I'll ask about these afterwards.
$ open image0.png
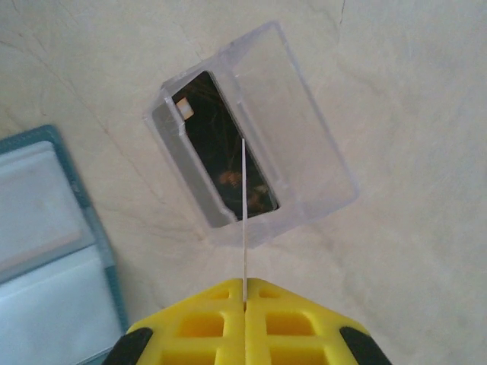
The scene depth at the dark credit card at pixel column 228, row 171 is 6.7 inches.
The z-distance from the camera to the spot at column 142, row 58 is 7.8 inches.
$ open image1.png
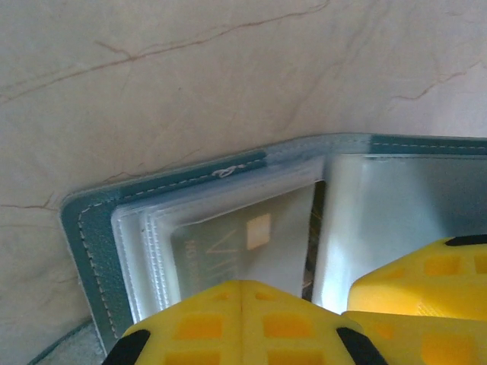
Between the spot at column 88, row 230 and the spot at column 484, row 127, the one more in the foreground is the spot at column 88, row 230.
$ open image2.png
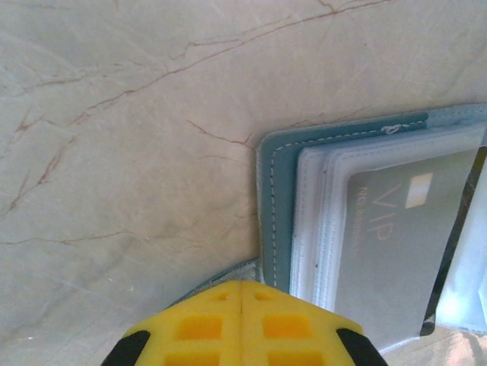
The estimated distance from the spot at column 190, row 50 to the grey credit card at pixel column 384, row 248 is 3.4 inches.
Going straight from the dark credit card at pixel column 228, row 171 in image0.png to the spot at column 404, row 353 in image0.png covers 8.5 inches.
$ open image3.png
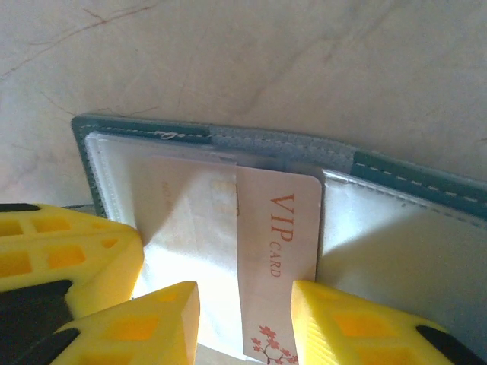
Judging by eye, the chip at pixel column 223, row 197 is 3.5 inches from the camera.
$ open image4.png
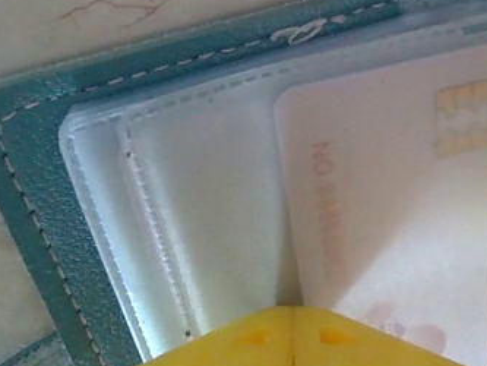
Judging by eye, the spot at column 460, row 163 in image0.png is 9.7 inches from the camera.
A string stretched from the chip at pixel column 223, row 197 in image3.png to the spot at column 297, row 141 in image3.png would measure 1.1 inches.
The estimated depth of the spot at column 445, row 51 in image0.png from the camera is 9.4 inches.
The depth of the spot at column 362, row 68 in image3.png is 2.6 inches.
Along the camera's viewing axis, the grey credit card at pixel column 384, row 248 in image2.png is 4.0 inches out.
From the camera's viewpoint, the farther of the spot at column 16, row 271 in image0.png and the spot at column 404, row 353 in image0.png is the spot at column 404, row 353 in image0.png.
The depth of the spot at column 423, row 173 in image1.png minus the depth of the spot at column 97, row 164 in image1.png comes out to 1.2 inches.
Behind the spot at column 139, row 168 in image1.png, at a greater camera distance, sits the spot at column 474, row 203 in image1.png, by 1.0 inches.
